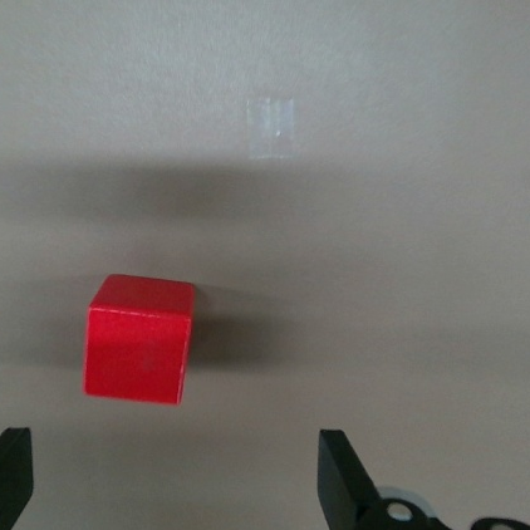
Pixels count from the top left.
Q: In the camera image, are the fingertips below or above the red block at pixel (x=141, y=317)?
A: In the camera image, the fingertips are below the red block at pixel (x=141, y=317).
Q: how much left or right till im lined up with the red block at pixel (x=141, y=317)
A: 2.1 cm to the left.
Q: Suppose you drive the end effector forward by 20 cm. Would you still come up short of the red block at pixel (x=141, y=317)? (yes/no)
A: no
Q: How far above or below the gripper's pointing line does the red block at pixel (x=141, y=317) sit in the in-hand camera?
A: Looks like 2.8 cm up.
